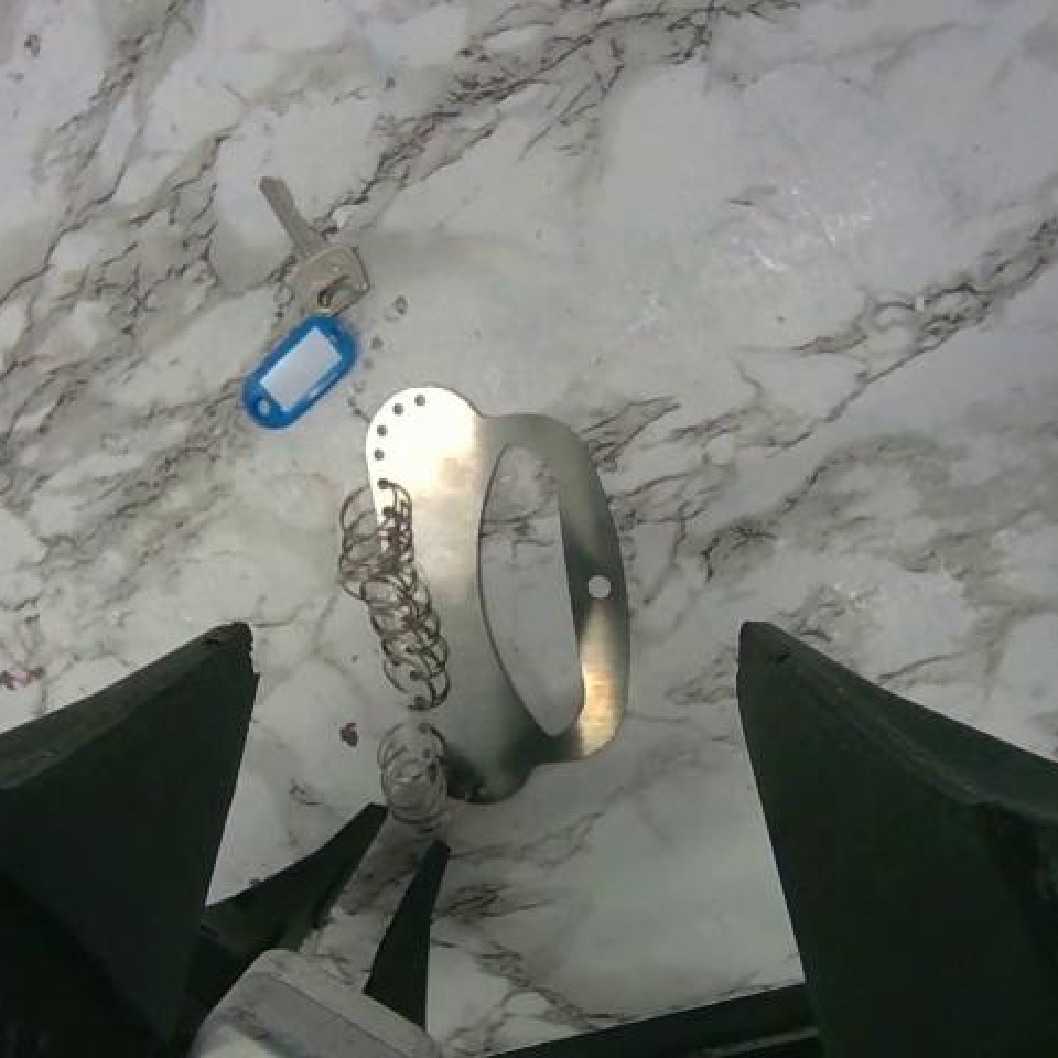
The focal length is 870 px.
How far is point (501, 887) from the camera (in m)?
0.32
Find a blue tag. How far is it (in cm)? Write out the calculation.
Position in the image: (314, 353)
Opposite edges: (274, 348), (321, 395)
Apparent size = sqrt((321 - 274)^2 + (395 - 348)^2) = 66 px
Real size ≈ 2.3 cm
Distance = focal length * real size / apparent size = 870 * 2.3 / 66 = 30.3 cm
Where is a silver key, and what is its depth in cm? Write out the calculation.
Position in the image: (329, 281)
Opposite edges: (279, 180), (344, 310)
Apparent size = sqrt((344 - 279)^2 + (310 - 180)^2) = 145 px
Real size ≈ 5.1 cm
Distance = focal length * real size / apparent size = 870 * 5.1 / 145 = 30.6 cm
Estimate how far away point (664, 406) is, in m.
0.28
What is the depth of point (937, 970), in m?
0.08
